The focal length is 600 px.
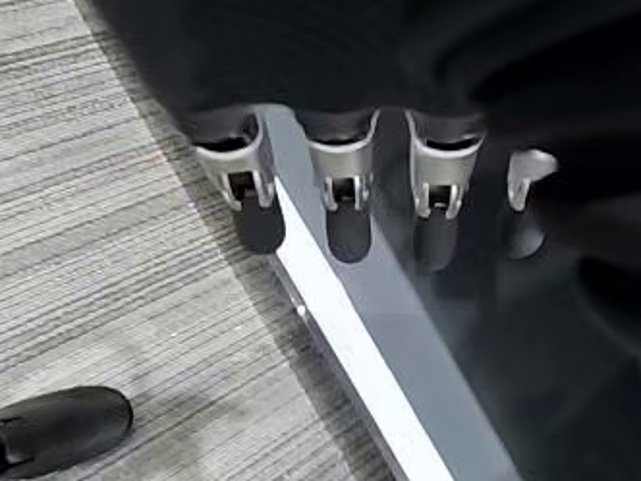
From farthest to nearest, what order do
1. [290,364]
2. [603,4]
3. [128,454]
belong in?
[290,364]
[128,454]
[603,4]

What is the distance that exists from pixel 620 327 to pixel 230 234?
59.7cm

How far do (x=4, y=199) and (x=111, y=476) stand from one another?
0.860 ft

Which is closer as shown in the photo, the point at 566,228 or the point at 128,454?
the point at 566,228

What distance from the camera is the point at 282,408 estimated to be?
613 millimetres

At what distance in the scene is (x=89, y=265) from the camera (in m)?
0.601

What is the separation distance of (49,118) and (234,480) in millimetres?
380

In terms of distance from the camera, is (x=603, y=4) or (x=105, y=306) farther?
(x=105, y=306)

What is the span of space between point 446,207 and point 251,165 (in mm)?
52

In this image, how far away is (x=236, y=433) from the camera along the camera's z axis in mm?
593

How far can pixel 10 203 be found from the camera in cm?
59.9

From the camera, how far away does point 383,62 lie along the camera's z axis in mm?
79

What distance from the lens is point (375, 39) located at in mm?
74

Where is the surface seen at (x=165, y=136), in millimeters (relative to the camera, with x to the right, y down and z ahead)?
(-151, -101, 658)

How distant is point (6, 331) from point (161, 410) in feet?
0.467

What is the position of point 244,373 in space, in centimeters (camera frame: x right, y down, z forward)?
(-7.5, 13.4, 61.2)

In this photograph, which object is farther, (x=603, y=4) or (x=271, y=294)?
(x=271, y=294)

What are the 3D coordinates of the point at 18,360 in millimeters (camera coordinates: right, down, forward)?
(-255, 106, 562)

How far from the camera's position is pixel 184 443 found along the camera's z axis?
0.578 metres

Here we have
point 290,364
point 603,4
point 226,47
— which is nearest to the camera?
point 603,4

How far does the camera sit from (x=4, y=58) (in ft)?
2.091

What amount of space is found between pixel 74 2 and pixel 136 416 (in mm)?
407

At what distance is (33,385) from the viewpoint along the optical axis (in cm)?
55.9
